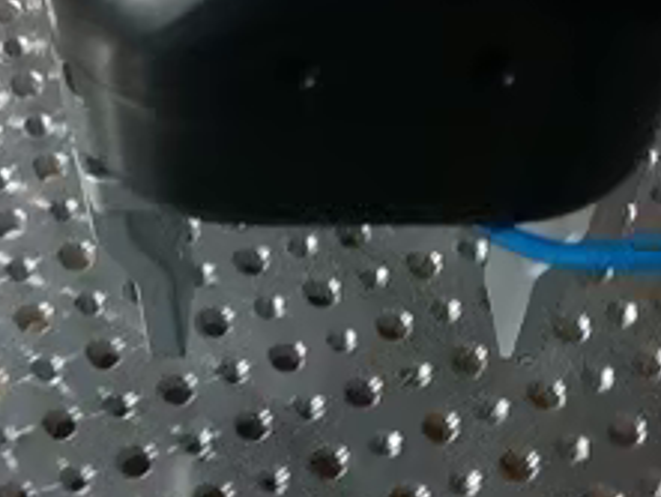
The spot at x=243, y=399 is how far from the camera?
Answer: Roughly 21.5 centimetres from the viewpoint.
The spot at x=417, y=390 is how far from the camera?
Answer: Roughly 22.0 centimetres from the viewpoint.
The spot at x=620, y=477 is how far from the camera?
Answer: Roughly 21.5 centimetres from the viewpoint.
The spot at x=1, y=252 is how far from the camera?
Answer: Roughly 22.7 centimetres from the viewpoint.
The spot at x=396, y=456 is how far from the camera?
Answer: Roughly 21.2 centimetres from the viewpoint.
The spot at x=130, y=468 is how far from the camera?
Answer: Roughly 20.8 centimetres from the viewpoint.
